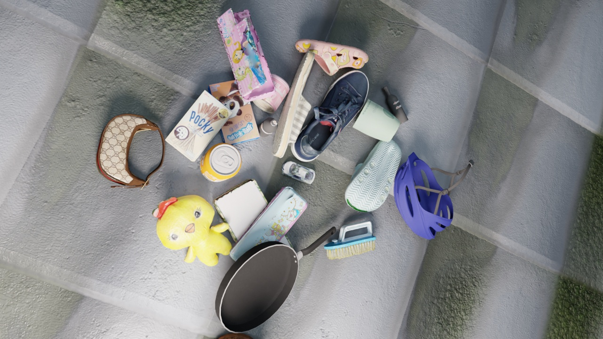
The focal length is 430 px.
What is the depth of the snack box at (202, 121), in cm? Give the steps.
Edges: (219, 101), (179, 151)
True span across the view: about 15.1 cm
Span in pixels = sqrt((219 - 179)^2 + (151 - 101)^2) = 64 px
Depth = focal length * true span / span in pixels = 430 * 15.1 / 64 = 101.5 cm
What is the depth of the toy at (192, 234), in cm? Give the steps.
Edges: (156, 228), (228, 228)
True span across the view: about 16.4 cm
Span in pixels = 228 - 156 = 72 px
Depth = focal length * true span / span in pixels = 430 * 16.4 / 72 = 97.9 cm
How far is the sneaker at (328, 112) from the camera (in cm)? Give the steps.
Edges: (364, 74), (296, 159)
True span across the view: about 27.5 cm
Span in pixels = sqrt((364 - 296)^2 + (159 - 74)^2) = 109 px
Depth = focal length * true span / span in pixels = 430 * 27.5 / 109 = 108.5 cm
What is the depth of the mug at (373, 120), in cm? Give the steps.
Edges: (360, 112), (396, 132)
True span across the view: about 11.0 cm
Span in pixels = sqrt((396 - 360)^2 + (132 - 112)^2) = 41 px
Depth = focal length * true span / span in pixels = 430 * 11.0 / 41 = 115.4 cm
